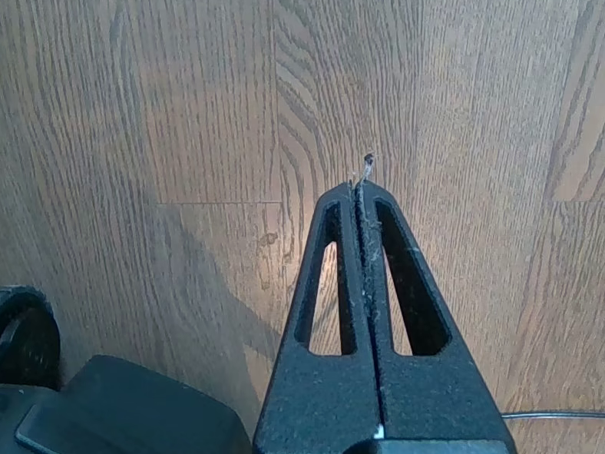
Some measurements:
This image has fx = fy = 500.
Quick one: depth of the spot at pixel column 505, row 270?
496 mm
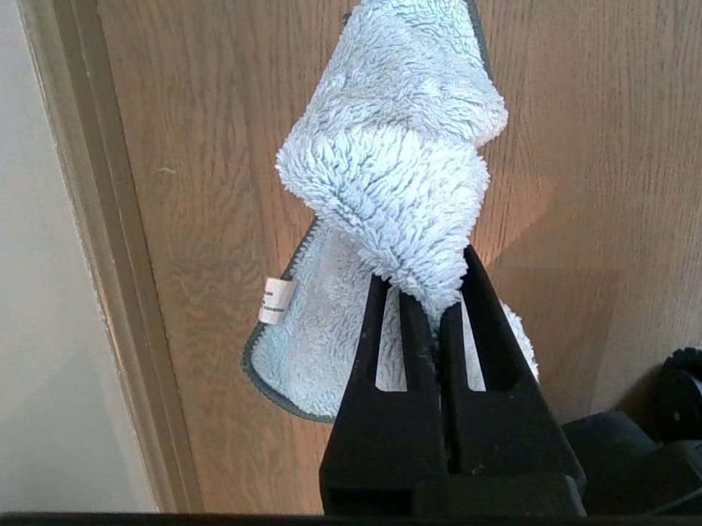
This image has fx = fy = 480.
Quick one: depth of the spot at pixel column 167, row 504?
582 mm
